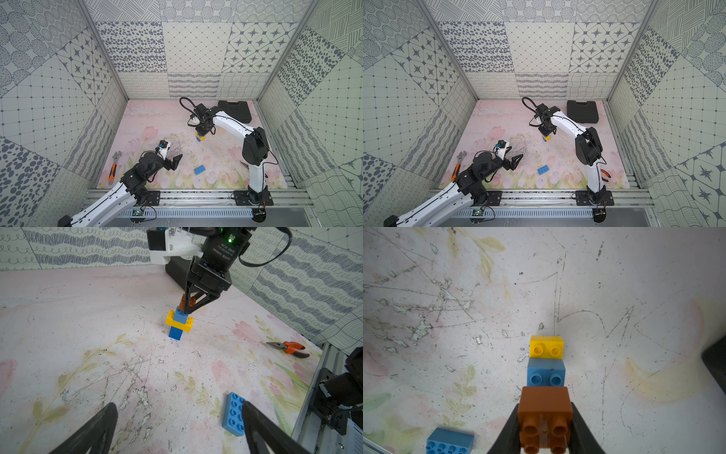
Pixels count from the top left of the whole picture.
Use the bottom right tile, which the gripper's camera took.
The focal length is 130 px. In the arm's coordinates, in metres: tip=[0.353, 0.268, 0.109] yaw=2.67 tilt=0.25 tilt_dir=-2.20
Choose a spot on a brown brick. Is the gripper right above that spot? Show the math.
Brown brick: at (544, 400)
Where the gripper would land: (543, 411)
Error right in the picture ≈ 0.000 m
Error up in the picture ≈ 0.018 m
Picture right, in the arm's axes = (cos(yaw), sin(yaw)) = (cos(2.67), sin(2.67)) = (-0.891, 0.454)
Picture up, in the arm's axes = (-sin(yaw), cos(yaw)) = (-0.454, -0.891)
Move = error right · picture right + error up · picture up = 0.000 · (-0.891, 0.454) + 0.018 · (-0.454, -0.891) = (-0.008, -0.016) m
New position = tip + move = (0.353, 0.268) + (-0.008, -0.016) = (0.345, 0.252) m
Distance to move = √((-0.008)² + (-0.016)²) = 0.018 m
Lined up (within 0.02 m)? 0.018 < 0.02, so yes
